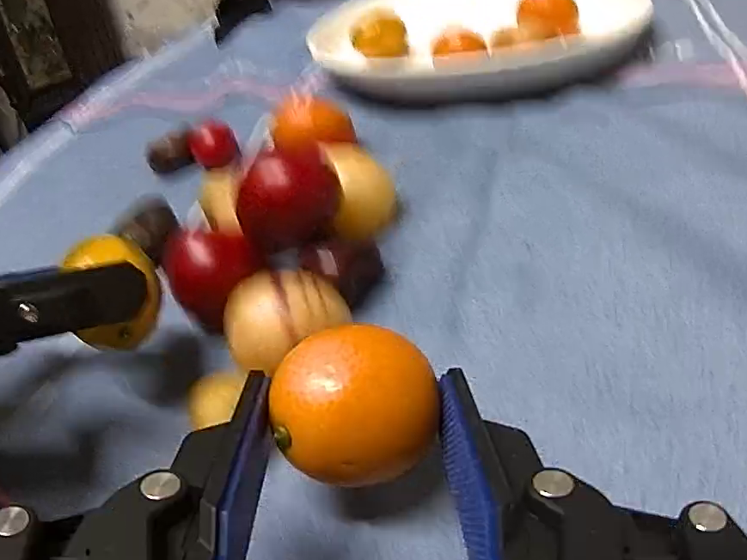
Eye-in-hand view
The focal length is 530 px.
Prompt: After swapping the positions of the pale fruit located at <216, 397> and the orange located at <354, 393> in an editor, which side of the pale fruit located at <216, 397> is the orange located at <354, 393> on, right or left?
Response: Left

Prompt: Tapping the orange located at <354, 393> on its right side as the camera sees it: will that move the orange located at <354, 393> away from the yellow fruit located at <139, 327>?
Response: No

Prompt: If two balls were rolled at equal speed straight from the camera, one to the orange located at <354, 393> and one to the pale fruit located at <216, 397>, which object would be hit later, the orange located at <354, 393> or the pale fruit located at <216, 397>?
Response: The pale fruit

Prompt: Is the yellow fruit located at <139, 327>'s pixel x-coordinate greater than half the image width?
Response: No

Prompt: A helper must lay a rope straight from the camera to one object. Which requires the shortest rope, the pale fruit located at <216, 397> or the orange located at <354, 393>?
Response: The orange

